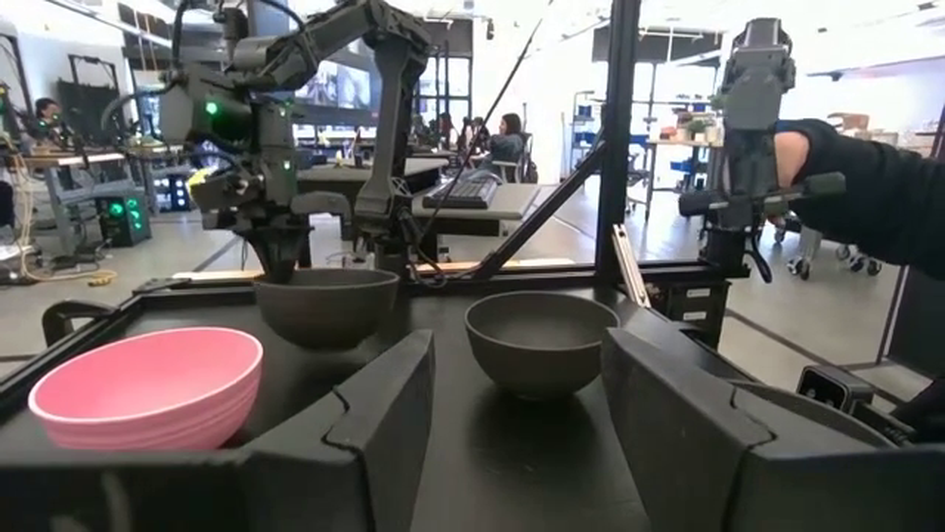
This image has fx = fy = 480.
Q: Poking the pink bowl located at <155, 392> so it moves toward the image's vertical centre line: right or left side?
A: Left
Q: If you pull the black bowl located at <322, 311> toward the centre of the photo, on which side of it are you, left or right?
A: Right
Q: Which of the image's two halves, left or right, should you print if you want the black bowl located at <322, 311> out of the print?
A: Right
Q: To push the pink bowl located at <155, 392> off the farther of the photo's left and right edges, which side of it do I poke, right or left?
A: Left
